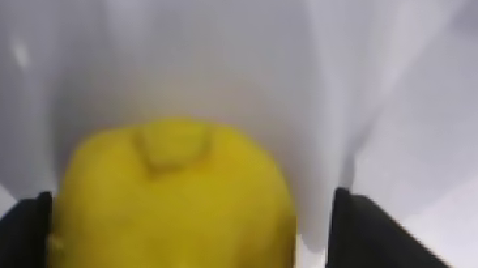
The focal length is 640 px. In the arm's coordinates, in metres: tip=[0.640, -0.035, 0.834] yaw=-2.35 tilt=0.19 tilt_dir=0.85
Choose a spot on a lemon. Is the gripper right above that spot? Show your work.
Lemon: at (171, 243)
Where the gripper would land: (187, 240)
Gap right in the image ≈ 0.001 m
Gap up in the image ≈ 0.011 m
Image right, in the arm's axes = (cos(yaw), sin(yaw)) = (cos(-2.35), sin(-2.35)) = (-0.703, -0.711)
Image up, in the arm's axes = (-sin(yaw), cos(yaw)) = (0.711, -0.703)
Move = gap right · image right + gap up · image up = 0.001 · (-0.703, -0.711) + 0.011 · (0.711, -0.703) = (0.007, -0.008) m
New position = tip + move = (0.640, -0.035) + (0.007, -0.008) = (0.647, -0.043) m
Distance to move = √(0.007² + (-0.008)²) = 0.011 m
Lined up (within 0.02 m)? 0.011 < 0.02, so yes
